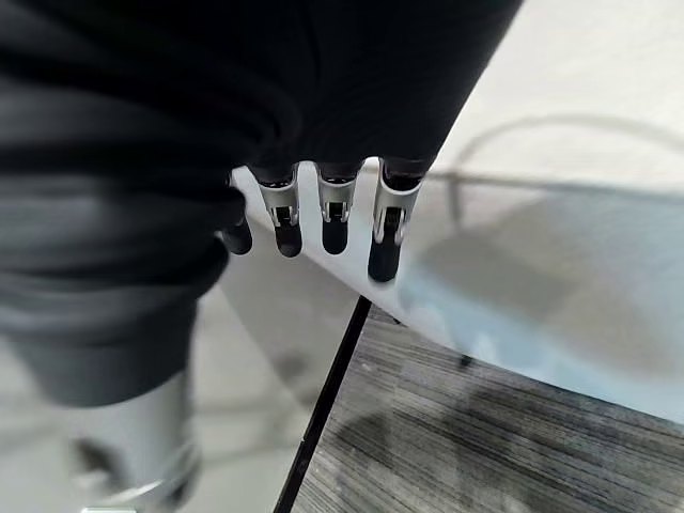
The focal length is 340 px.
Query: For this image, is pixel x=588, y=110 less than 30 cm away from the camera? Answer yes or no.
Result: Yes
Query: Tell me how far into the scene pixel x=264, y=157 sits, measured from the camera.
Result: 7.1 cm, roughly.
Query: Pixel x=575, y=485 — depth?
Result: Around 54.6 cm.
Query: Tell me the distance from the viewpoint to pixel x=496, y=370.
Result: Somewhere near 69.4 cm.
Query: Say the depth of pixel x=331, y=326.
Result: Roughly 86.9 cm.
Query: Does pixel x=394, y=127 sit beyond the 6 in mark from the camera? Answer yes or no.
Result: No
